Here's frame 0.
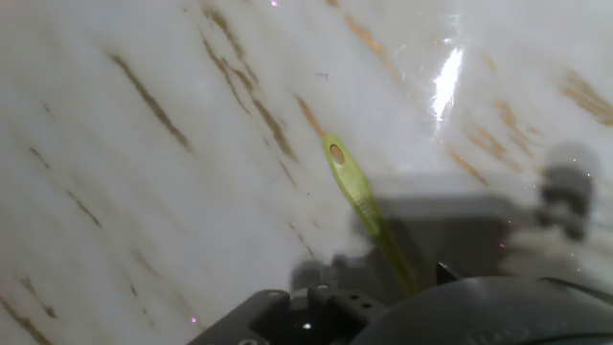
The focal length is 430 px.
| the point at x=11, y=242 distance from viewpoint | 338 mm |
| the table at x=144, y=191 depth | 311 mm |
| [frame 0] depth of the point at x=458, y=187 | 268 mm |
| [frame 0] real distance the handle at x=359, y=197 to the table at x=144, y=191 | 154 mm |
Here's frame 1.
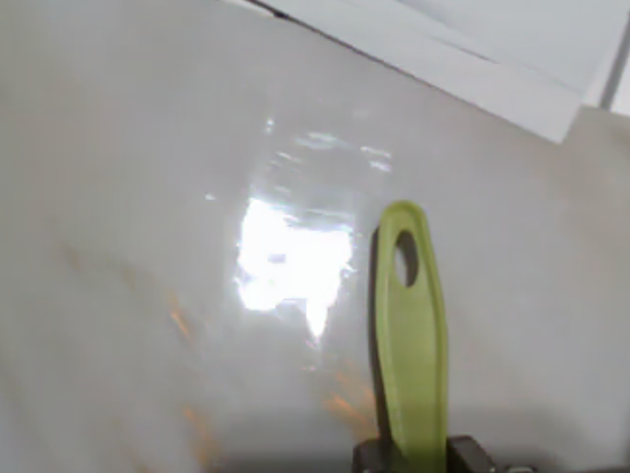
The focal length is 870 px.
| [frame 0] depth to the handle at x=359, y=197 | 280 mm |
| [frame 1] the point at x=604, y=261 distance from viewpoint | 235 mm |
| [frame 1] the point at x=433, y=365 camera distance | 201 mm |
